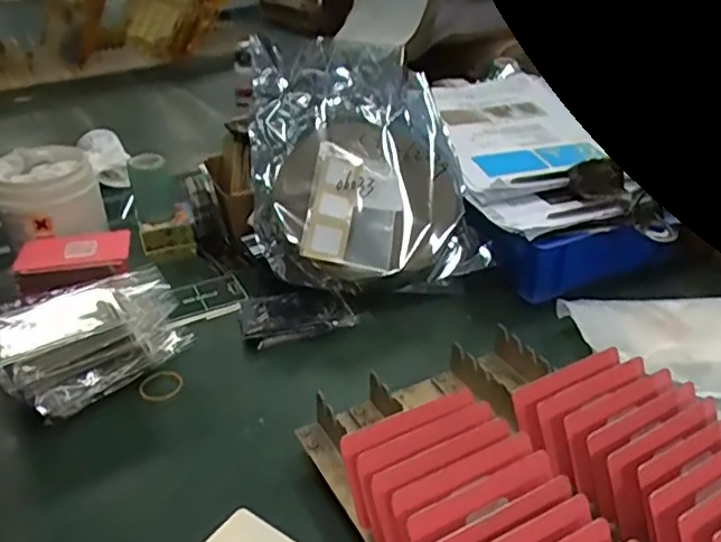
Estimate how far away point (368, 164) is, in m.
0.596
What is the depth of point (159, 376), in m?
0.499
